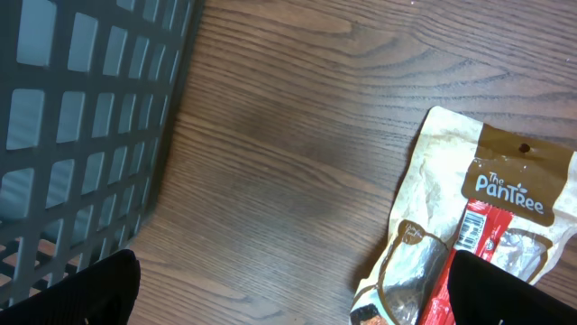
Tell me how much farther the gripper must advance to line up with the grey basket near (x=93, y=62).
7.7 cm
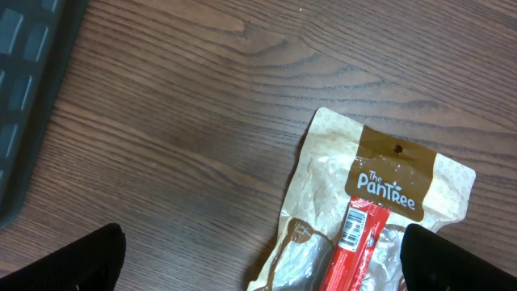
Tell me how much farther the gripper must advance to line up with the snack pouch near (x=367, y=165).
11.9 cm
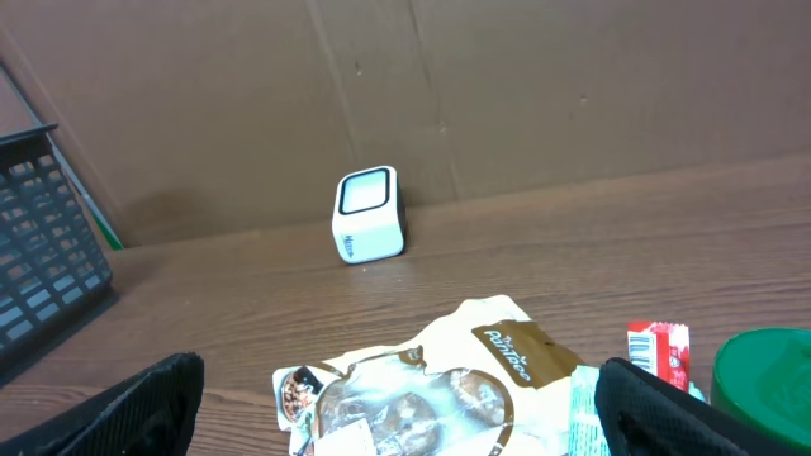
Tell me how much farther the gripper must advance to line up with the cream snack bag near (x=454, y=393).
14.3 cm
